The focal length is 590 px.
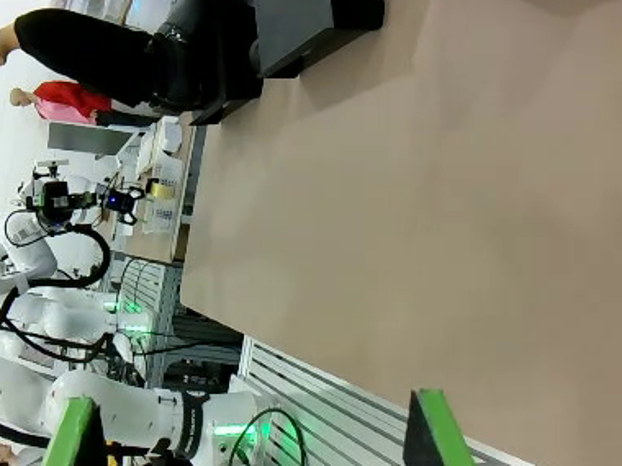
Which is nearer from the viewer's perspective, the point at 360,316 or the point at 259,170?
the point at 360,316

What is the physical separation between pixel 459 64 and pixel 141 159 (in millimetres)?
2273

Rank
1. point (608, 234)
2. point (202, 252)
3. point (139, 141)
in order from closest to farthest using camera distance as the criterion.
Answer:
1. point (608, 234)
2. point (202, 252)
3. point (139, 141)

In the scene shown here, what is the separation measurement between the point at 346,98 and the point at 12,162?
15.077 feet

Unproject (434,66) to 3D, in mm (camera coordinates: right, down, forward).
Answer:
(119, -157, 541)

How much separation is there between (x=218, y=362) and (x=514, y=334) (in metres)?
1.874

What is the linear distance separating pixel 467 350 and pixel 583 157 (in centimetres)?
16.8

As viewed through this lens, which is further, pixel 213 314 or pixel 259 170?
pixel 213 314

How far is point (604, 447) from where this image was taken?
307mm

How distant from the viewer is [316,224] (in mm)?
710

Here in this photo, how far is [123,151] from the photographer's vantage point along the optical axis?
8.971 feet

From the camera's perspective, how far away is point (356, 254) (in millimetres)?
616

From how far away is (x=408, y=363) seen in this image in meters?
0.501

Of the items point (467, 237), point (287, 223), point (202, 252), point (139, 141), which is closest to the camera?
point (467, 237)

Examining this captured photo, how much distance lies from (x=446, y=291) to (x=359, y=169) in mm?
211

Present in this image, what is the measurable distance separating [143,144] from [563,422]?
252.7cm

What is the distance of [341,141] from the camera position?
2.268ft

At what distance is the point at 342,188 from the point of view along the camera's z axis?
2.201 feet

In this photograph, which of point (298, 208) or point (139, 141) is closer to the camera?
point (298, 208)

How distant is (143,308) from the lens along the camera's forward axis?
2.239 metres

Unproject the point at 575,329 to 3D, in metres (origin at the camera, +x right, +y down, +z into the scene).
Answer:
(0.169, 0.059, 0.350)

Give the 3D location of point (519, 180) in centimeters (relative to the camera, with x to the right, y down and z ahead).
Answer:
(15.4, -3.9, 42.0)

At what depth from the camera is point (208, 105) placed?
3.318 feet
